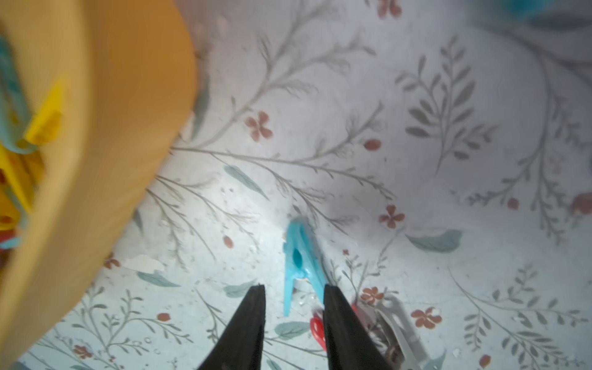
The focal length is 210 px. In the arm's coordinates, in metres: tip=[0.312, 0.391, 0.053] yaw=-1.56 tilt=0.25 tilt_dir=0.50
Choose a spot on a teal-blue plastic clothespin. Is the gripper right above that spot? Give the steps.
Teal-blue plastic clothespin: pixel (303, 266)
Where the gripper would land: (299, 267)
Offset right in the picture: about 0.002 m
Offset up in the picture: about 0.001 m
Picture right, in the arm's axes = (cos(yaw), sin(yaw)) = (cos(-1.56), sin(-1.56)) = (0.011, -1.000)
Picture up, in the arm's axes = (-sin(yaw), cos(yaw)) = (1.000, 0.011)
Move = offset right * picture right + offset up * picture up = 0.002 * (0.011, -1.000) + 0.001 * (1.000, 0.011) = (0.001, -0.002) m
Goal = tip + move = (0.312, 0.391) + (0.001, -0.002) = (0.313, 0.389) m
Length of the move = sqrt(0.001^2 + (-0.002)^2) = 0.002 m
Lined up (within 0.02 m)? 0.002 < 0.02, so yes
